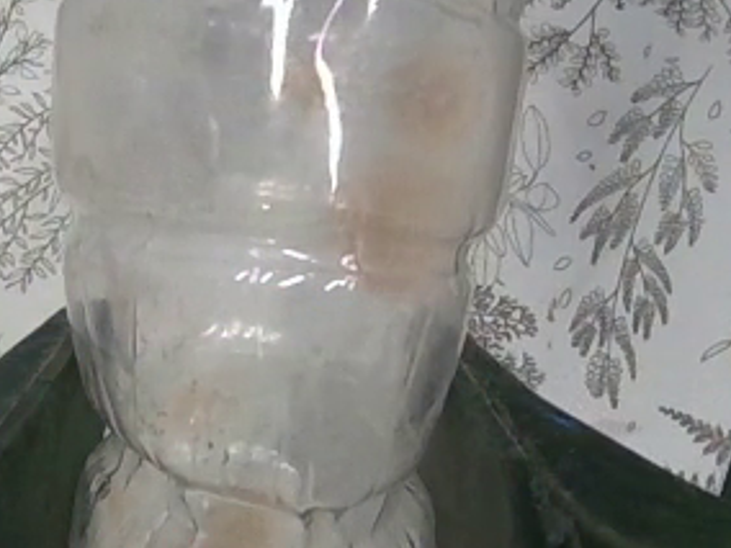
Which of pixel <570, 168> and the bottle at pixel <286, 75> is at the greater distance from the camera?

Pixel <570, 168> is farther.

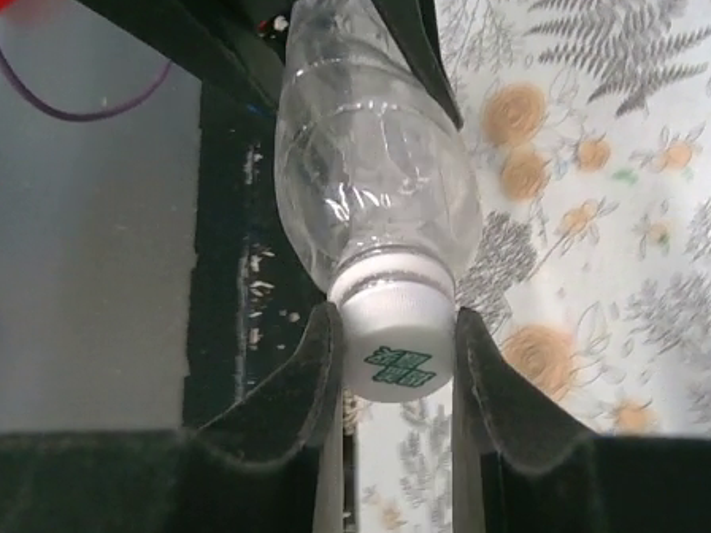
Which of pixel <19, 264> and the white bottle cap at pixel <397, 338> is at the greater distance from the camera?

Pixel <19, 264> is farther.

